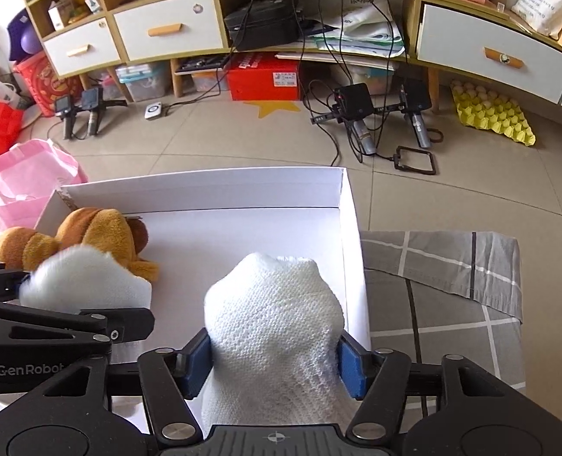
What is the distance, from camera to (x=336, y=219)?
0.27 metres

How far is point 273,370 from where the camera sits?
10.3 centimetres

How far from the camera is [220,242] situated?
0.843ft

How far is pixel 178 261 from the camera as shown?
24.8 cm

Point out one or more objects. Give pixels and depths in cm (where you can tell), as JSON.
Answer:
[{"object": "white cardboard box", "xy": [207, 183]}, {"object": "grey checked cloth", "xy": [441, 278], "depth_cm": 22.0}, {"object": "pink bag", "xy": [26, 179]}, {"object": "yellow egg tray", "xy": [493, 114]}, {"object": "brown plush toy", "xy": [100, 235]}]

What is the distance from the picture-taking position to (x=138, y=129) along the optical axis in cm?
106.4

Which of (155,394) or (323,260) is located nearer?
(155,394)

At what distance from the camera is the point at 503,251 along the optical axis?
221 millimetres

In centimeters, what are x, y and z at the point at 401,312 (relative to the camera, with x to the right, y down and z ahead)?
(8.6, 5.8, 20.9)

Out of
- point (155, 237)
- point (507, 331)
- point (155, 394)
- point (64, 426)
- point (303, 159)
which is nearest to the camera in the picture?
point (64, 426)

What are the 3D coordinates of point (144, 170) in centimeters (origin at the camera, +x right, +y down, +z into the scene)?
(-41.9, -18.6, 91.7)

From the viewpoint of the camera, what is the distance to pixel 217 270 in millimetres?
241

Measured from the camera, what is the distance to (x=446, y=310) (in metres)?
0.20

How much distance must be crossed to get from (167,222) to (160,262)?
0.04 meters

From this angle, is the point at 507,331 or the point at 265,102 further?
the point at 265,102

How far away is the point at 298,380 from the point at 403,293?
143mm

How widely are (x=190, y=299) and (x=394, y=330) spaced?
149 millimetres

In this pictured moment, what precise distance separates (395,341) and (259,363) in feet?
0.43
